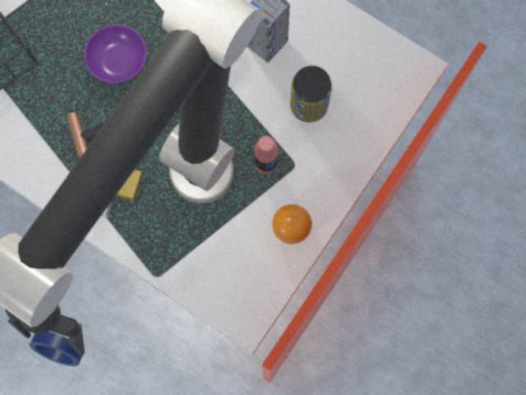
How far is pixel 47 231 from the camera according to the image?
1321 mm

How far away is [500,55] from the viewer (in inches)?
107.40

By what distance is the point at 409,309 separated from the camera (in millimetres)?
2547

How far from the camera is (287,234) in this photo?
1.773m

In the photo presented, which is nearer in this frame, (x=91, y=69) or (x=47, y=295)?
(x=47, y=295)

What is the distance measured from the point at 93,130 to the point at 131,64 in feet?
0.574

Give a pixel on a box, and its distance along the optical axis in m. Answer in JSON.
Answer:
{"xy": [270, 28], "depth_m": 1.767}

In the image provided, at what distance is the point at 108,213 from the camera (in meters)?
1.847

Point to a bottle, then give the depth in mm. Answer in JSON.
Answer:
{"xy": [266, 155], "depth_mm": 1757}

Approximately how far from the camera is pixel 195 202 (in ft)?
6.088

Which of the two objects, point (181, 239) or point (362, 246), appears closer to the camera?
point (181, 239)

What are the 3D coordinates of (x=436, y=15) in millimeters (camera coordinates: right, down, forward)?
(546, -574, 2761)

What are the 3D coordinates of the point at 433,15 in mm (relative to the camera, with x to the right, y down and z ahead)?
(538, -574, 2761)

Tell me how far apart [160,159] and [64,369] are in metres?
1.040

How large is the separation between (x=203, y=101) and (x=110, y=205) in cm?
47.3

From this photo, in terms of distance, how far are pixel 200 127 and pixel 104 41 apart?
0.496 metres

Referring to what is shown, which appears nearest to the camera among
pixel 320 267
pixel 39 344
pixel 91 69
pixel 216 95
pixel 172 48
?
pixel 172 48

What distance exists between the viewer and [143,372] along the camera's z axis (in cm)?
251.0

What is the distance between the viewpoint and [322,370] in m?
2.507
